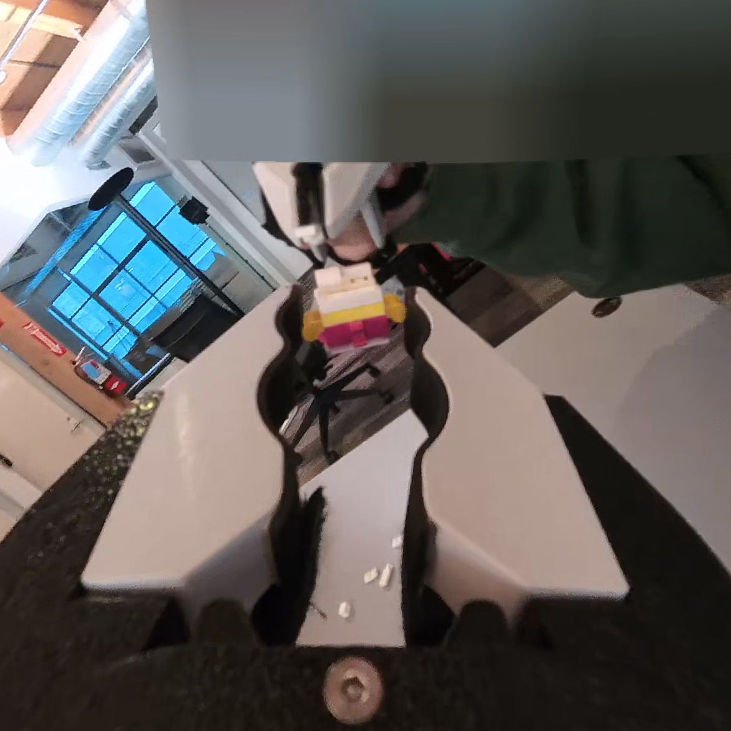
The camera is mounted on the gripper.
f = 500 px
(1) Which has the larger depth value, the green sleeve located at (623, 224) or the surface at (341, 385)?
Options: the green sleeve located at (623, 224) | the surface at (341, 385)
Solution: the surface at (341, 385)
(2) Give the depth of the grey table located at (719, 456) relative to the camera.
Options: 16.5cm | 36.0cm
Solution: 36.0cm
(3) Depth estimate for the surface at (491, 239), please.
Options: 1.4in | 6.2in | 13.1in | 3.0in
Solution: 13.1in
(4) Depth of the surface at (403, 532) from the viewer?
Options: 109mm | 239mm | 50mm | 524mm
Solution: 524mm
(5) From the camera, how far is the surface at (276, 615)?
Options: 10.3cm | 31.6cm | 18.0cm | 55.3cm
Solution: 55.3cm
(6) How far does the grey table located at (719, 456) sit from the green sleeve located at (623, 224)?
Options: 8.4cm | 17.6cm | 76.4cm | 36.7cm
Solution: 17.6cm
